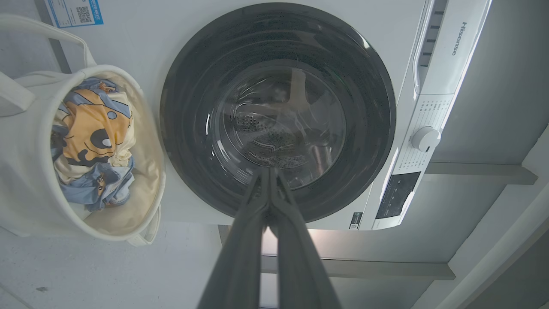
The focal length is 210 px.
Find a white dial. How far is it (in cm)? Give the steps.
Location: (426, 138)
Opposite edges: (419, 150), (433, 128)
Size in the image = sqrt((433 - 419)**2 + (150 - 128)**2) = 26 px
Actual size ~ 6.0 cm
Distance = focal length * actual size / size in the image = 210 * 6.0 / 26 = 48.5 cm
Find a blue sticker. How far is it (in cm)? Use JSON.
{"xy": [75, 13], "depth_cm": 37.4}
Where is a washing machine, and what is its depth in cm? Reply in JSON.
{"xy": [306, 87], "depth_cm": 44.7}
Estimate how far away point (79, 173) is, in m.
0.35
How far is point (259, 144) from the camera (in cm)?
53.0
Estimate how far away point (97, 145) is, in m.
0.35
